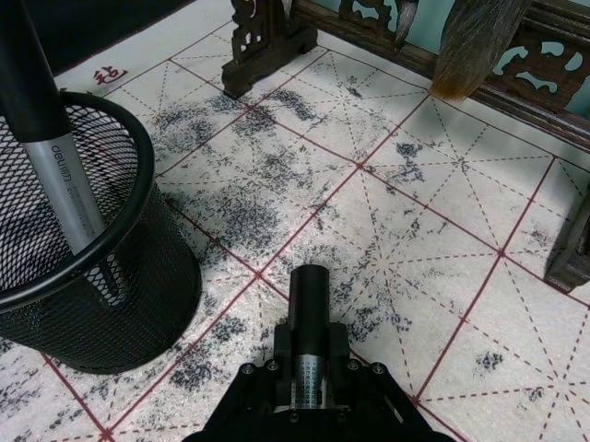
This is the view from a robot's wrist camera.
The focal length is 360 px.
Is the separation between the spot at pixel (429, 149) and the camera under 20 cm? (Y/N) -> N.
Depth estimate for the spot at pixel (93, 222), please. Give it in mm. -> 149 mm.
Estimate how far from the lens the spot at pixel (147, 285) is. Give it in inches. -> 5.5 in.
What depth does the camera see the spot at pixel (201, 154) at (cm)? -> 24.7 cm.
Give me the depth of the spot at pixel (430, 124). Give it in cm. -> 26.2 cm.
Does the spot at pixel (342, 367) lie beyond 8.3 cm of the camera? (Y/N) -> Y.
